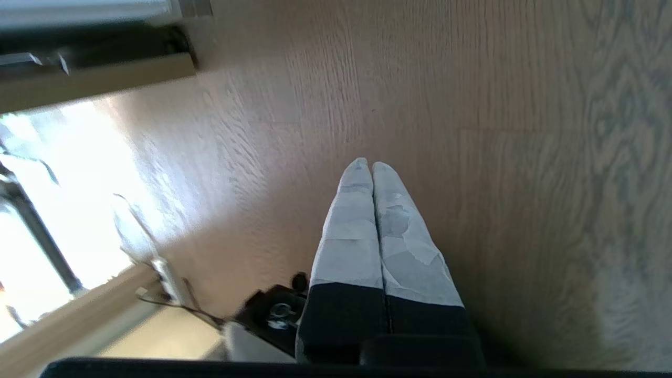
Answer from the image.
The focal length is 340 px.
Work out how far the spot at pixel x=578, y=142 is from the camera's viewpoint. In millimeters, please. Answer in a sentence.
Seen from the camera, the spot at pixel x=578, y=142 lies at a depth of 347 mm.
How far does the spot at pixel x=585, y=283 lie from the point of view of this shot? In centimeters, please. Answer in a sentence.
The spot at pixel x=585, y=283 lies at roughly 40.4 cm from the camera.
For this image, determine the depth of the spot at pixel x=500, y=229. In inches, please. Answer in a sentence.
From the viewpoint of this photo, the spot at pixel x=500, y=229 is 17.3 in away.
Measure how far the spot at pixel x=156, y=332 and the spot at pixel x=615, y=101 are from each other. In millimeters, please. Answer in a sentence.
As the crow flies, the spot at pixel x=156, y=332 to the spot at pixel x=615, y=101 is 1542 mm.
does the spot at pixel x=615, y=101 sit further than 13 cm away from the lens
yes
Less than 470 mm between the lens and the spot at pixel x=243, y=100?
no
